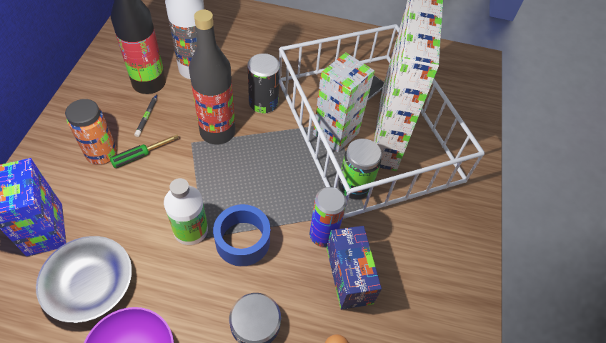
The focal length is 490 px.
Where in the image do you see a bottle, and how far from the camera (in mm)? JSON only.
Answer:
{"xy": [211, 84], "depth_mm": 888}

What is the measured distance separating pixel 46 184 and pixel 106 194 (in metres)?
0.118

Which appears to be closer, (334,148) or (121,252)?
(121,252)

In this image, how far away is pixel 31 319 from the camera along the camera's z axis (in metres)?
0.814

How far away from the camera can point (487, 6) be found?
263.2cm

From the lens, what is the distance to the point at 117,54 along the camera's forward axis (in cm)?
116.5

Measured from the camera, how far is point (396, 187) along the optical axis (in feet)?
3.303

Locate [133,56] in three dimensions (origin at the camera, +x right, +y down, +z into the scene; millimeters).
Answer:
(-347, -235, 1010)

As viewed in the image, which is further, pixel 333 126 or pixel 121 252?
pixel 333 126

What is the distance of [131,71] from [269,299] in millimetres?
577

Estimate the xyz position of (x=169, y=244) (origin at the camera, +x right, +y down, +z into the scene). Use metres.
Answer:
(-0.246, 0.133, 0.905)

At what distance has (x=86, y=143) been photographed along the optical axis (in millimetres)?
927

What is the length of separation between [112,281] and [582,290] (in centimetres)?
161.6

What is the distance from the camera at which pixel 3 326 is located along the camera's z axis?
0.804 meters

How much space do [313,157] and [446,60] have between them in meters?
0.466

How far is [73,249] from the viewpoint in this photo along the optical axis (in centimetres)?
86.5

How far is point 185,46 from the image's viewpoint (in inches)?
41.50

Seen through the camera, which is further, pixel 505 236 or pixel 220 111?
pixel 505 236

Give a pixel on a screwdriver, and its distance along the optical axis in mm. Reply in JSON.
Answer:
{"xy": [136, 153], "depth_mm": 986}

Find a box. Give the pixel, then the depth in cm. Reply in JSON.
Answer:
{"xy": [353, 267], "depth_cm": 82.0}
